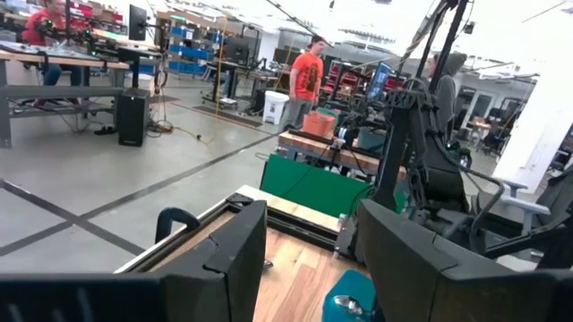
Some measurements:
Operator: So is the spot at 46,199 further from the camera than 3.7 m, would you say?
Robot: No.
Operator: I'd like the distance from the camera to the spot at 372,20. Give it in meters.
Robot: 4.62
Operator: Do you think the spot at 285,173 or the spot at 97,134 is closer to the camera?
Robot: spot at 285,173
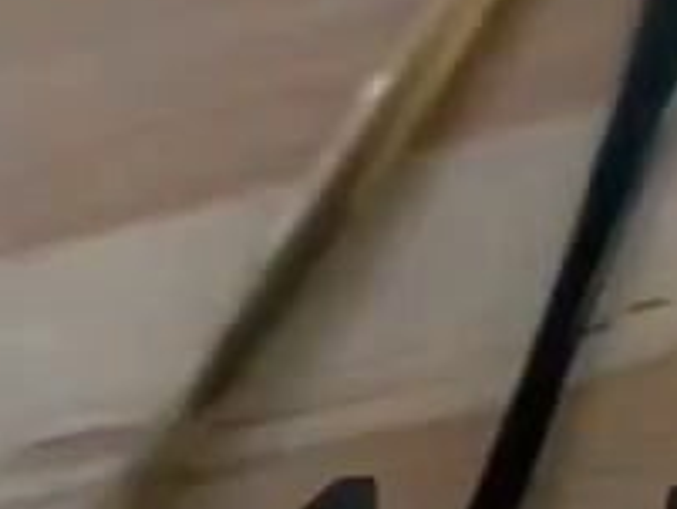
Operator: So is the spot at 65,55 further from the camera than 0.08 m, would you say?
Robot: Yes.
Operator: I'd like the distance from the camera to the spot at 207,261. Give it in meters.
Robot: 0.14
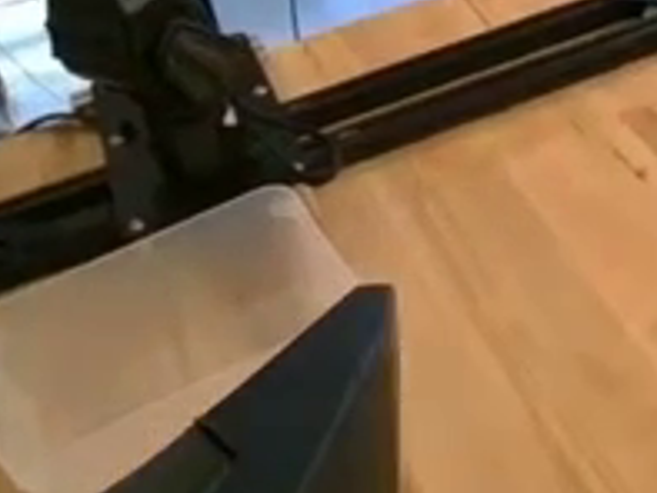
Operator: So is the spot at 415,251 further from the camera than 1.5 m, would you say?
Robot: No.
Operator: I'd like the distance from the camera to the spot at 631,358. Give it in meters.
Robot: 0.56
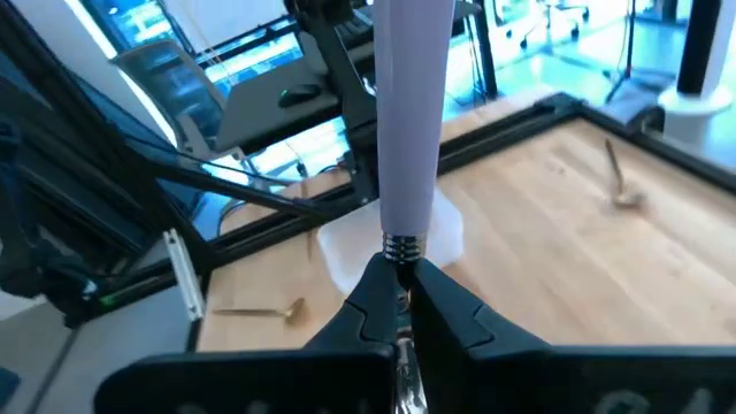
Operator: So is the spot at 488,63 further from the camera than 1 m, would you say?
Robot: Yes.
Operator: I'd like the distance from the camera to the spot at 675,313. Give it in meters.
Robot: 0.37
